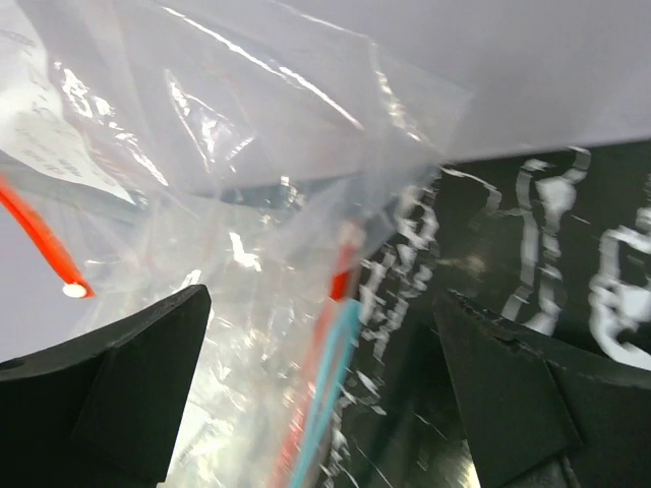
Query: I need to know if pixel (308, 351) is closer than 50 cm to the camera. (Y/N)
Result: Y
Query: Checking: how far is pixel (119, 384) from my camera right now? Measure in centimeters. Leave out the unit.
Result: 8.5
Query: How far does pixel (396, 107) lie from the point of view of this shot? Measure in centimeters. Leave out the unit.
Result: 22.3
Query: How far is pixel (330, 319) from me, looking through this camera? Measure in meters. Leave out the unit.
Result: 0.245
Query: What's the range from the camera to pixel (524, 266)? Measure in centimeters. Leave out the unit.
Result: 20.0
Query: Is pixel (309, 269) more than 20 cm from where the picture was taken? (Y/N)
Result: Y
